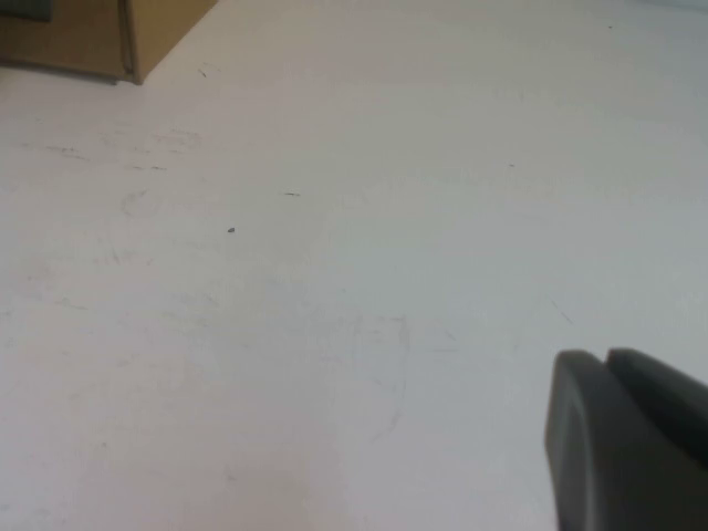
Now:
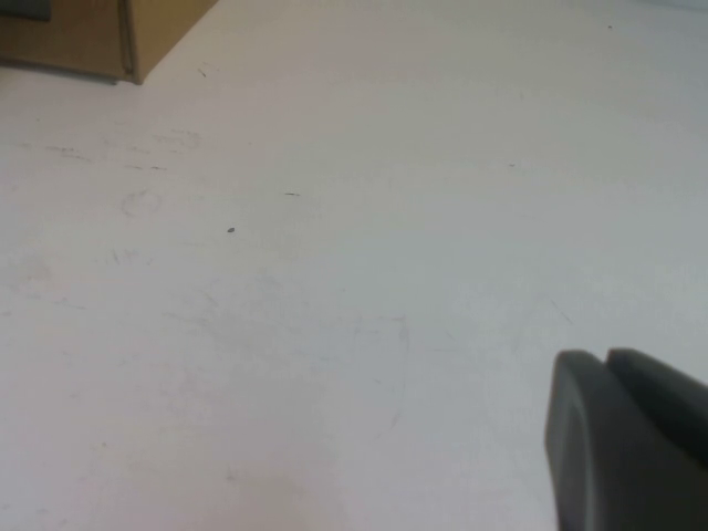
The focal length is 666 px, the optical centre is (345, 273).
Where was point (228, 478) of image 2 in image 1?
[227, 478]
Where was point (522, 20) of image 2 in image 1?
[523, 21]
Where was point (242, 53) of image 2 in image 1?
[243, 54]
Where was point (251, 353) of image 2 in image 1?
[251, 353]
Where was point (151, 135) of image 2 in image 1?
[151, 135]
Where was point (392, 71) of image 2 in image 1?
[392, 71]
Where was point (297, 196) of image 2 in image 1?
[297, 196]
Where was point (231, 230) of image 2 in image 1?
[231, 231]
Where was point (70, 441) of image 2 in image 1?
[68, 441]
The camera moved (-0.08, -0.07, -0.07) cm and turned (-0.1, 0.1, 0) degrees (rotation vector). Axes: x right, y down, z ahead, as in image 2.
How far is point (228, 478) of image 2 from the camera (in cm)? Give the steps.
Same point in image 1: (227, 478)
Lens distortion: small
Without the rotation = (227, 478) rotated by (0.1, -0.1, 0) degrees = (226, 477)
Disparity in x = 226 - 228 = -2 px, too small to triangulate
Depth ~ 24.3 cm
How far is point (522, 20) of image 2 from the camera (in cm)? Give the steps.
Same point in image 1: (523, 21)
Lens distortion: small
Without the rotation = (523, 21) rotated by (0.1, -0.1, 0) degrees = (522, 20)
Disparity in x = 522 - 522 = 0 px, too small to triangulate
Depth ~ 64.2 cm
